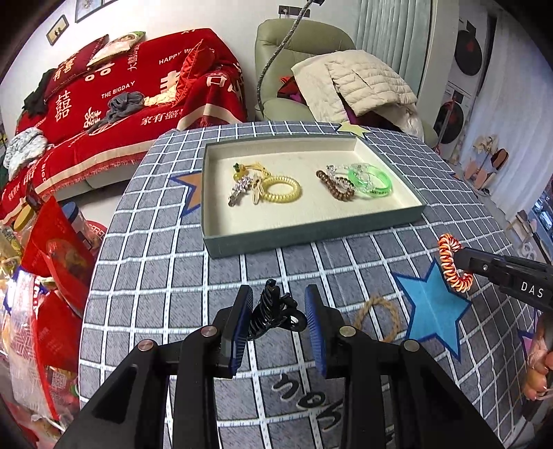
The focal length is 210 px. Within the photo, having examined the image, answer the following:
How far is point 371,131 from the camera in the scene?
0.492 metres

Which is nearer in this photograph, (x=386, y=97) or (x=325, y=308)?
(x=325, y=308)

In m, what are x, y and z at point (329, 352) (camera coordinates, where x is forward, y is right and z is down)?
(0.067, 0.018, 0.042)

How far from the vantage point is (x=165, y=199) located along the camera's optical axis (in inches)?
10.79

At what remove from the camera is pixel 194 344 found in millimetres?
66

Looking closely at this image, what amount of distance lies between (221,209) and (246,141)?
14.6 cm

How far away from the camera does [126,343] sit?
14.6cm

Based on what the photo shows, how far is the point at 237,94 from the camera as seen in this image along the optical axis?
0.799m

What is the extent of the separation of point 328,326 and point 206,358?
4.9 cm

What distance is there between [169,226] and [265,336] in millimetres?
176

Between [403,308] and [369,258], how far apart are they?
69 millimetres

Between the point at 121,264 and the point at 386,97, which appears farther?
the point at 386,97

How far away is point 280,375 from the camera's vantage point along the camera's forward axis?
147 mm

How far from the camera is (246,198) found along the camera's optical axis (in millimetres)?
274

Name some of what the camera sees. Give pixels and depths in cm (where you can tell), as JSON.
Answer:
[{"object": "red-covered sofa", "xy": [138, 90], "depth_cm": 97.4}, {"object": "green-walled tray", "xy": [304, 237], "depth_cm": 22.3}, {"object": "grey checked cloth", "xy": [156, 263], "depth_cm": 20.7}, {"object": "green bangle", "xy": [372, 181]}, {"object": "white jacket", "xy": [363, 83], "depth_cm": 57.3}, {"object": "yellow coil tie", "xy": [281, 189]}]

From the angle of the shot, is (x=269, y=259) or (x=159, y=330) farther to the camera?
(x=269, y=259)

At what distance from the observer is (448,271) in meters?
0.134

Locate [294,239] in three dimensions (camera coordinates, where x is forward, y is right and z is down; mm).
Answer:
(222, 16, 3)
